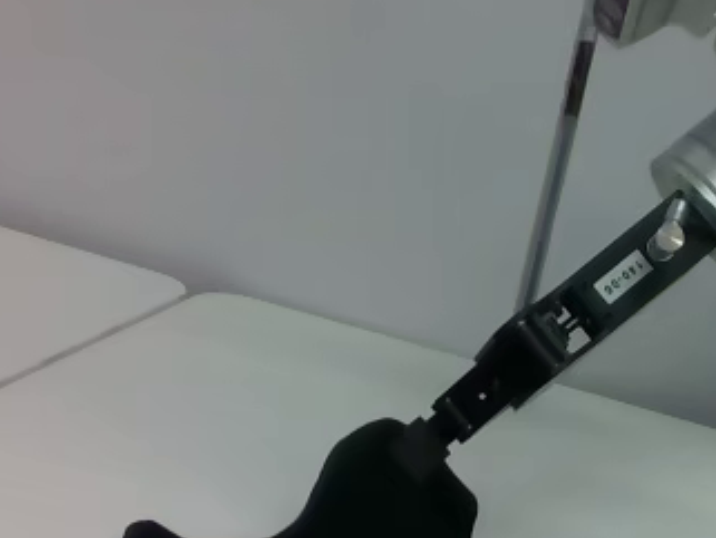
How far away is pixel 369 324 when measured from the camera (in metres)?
0.838

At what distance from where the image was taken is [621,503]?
0.647m

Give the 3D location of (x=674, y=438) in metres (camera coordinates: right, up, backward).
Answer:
(0.177, -0.095, -0.748)

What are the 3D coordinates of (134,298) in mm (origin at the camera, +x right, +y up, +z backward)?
(-129, -17, -806)

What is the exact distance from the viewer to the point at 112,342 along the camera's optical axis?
73.5 centimetres

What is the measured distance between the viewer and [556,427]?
2.408ft

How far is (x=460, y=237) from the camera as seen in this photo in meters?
0.812

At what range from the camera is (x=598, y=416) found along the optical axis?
2.501 feet

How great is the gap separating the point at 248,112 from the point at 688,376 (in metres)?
0.307

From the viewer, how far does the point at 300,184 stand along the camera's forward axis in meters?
0.835

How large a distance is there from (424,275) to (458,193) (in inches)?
2.18

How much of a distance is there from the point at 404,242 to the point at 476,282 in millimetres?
50

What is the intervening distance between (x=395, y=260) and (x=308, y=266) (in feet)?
0.184

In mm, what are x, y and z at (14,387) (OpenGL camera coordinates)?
(-160, -56, -654)

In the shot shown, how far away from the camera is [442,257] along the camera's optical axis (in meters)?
0.818

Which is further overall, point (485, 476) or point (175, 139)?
point (175, 139)

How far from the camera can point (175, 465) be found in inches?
23.76

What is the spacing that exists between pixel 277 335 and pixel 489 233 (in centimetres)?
13.9

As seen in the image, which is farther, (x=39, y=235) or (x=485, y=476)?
(x=39, y=235)

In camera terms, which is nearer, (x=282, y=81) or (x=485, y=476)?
(x=485, y=476)

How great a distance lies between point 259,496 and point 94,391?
12.1 cm
